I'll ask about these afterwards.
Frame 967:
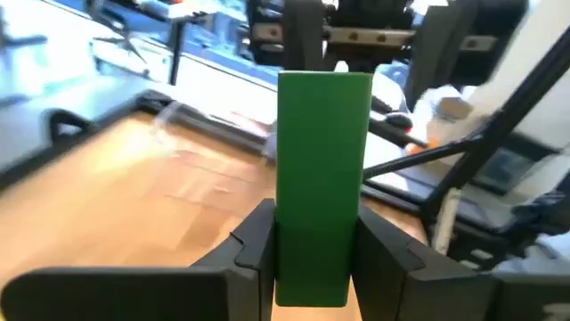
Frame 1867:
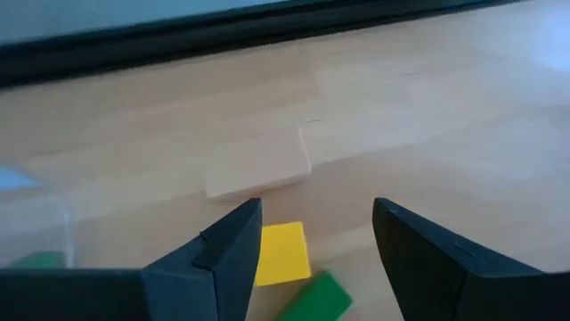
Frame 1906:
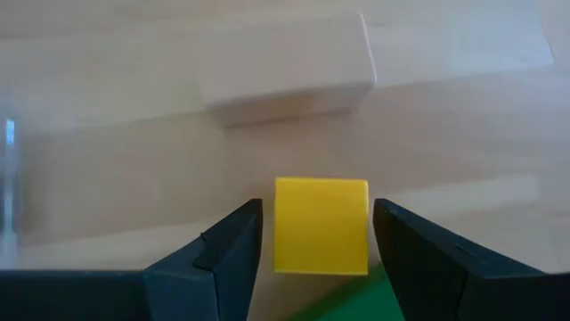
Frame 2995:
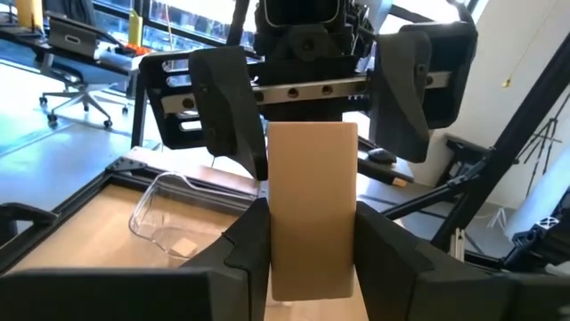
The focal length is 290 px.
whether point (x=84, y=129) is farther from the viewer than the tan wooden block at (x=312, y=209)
yes
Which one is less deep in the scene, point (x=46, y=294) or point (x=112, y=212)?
point (x=46, y=294)
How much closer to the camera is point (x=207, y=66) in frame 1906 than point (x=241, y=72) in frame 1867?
4.2 in
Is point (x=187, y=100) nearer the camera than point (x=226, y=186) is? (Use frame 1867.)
no
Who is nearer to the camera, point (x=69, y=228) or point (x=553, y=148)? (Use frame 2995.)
point (x=69, y=228)
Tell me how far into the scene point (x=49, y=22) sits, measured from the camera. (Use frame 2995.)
approximately 59.8 in
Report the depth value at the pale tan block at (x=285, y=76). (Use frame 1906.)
approximately 4.0 in
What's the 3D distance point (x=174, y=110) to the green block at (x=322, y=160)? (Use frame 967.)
approximately 26.5 in
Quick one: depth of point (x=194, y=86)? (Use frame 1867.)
approximately 7.8 in
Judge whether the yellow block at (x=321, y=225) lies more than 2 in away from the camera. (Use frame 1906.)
yes
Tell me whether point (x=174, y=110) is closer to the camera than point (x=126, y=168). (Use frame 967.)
no
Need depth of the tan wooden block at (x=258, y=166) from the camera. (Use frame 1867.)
approximately 6.6 in
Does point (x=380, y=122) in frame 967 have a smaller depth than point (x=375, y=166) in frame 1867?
no
